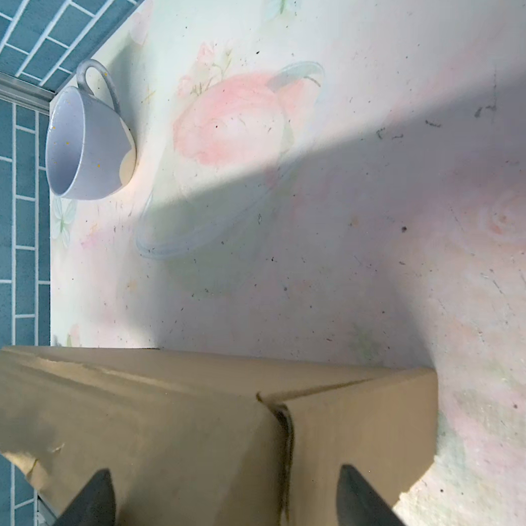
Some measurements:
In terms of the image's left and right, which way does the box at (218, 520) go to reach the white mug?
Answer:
left
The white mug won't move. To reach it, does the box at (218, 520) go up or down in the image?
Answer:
up
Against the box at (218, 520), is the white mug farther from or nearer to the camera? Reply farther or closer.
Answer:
farther
